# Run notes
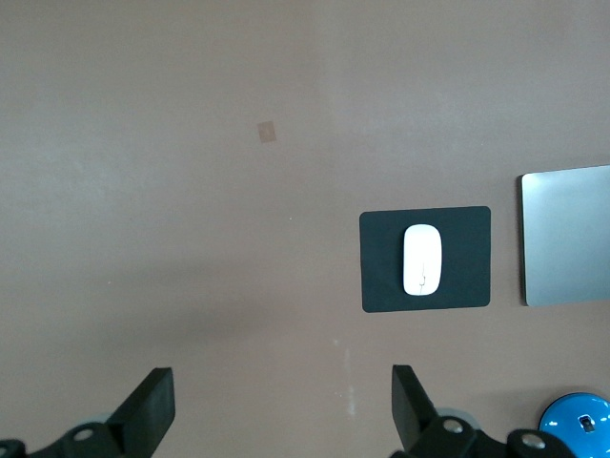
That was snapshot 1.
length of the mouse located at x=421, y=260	111mm
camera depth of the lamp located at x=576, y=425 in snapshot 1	597mm
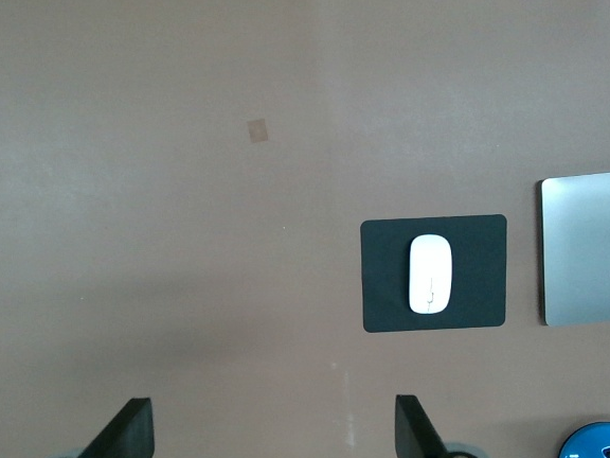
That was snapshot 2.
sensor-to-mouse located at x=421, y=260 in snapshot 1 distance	570mm
